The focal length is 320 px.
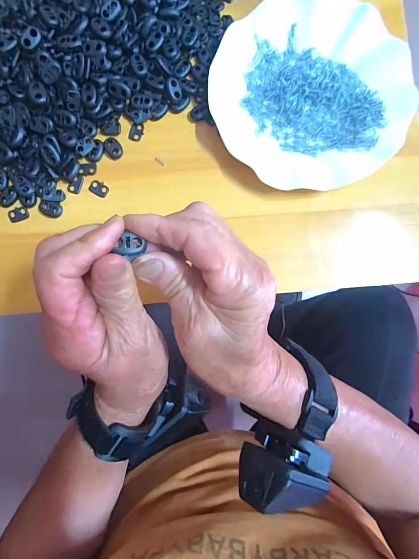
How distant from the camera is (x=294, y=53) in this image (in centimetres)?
30.6

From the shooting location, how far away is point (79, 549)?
0.249 metres

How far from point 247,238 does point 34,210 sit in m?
0.206

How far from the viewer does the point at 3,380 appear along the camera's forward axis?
0.886 meters

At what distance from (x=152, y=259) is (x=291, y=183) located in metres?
0.177

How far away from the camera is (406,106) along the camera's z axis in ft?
0.956

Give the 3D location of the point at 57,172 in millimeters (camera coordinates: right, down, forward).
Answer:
(-143, -101, 289)

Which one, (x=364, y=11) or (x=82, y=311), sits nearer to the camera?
(x=82, y=311)

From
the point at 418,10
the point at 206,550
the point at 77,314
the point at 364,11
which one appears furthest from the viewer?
the point at 418,10

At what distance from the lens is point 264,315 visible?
0.530ft

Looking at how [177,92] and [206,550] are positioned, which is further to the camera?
[177,92]

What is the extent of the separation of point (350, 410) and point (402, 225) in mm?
186

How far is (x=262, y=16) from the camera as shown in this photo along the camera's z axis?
11.49 inches

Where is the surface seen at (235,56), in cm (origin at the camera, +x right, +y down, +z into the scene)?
(2.4, -21.2, 29.4)

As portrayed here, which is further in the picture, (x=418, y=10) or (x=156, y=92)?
(x=418, y=10)

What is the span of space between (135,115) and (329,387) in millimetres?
282

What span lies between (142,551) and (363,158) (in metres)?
0.361

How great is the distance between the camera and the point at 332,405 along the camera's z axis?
214 millimetres

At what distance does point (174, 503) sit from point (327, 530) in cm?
12.2

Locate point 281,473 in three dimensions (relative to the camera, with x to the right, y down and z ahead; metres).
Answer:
(0.039, 0.105, 0.183)

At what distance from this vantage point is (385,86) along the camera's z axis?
298 mm

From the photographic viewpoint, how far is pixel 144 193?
30.1cm

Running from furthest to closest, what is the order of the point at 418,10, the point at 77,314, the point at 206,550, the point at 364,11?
the point at 418,10
the point at 364,11
the point at 206,550
the point at 77,314
